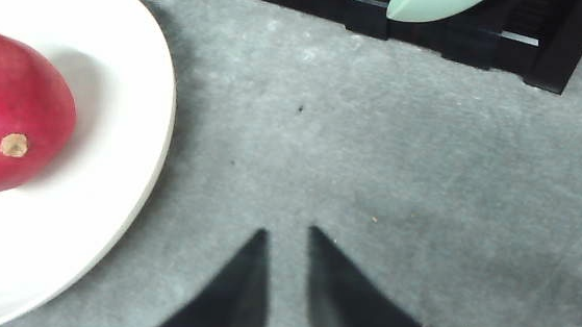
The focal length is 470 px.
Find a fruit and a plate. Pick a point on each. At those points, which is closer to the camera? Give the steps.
Fruit: pixel (1, 111), depth ≈ 19.9 cm
Plate: pixel (131, 91), depth ≈ 26.2 cm
Comparison: 19.9 < 26.2
Closer: fruit
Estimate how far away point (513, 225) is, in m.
0.190
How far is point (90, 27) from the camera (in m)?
0.281
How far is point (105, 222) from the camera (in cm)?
22.6
